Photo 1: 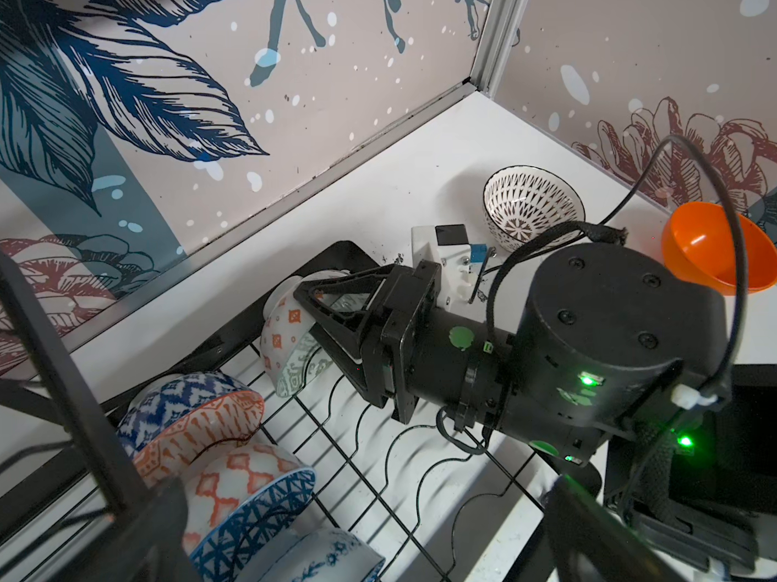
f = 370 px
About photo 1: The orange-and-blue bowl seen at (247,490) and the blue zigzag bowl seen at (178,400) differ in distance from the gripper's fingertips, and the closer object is the orange-and-blue bowl.
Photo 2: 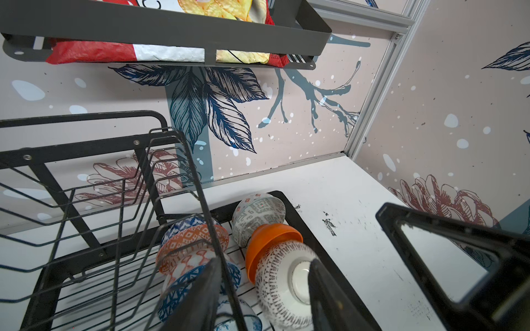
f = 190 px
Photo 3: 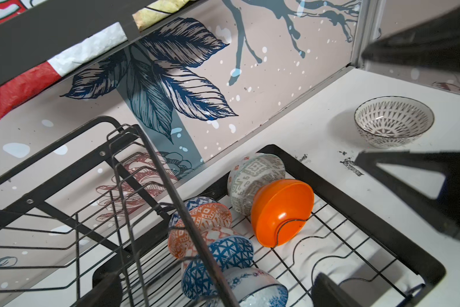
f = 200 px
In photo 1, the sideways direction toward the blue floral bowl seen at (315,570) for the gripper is left.
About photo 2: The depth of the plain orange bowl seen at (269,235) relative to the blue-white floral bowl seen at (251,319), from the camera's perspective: farther.
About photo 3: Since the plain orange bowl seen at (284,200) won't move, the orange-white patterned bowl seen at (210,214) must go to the right in the image to meet it.
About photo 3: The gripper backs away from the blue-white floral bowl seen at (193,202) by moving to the right.
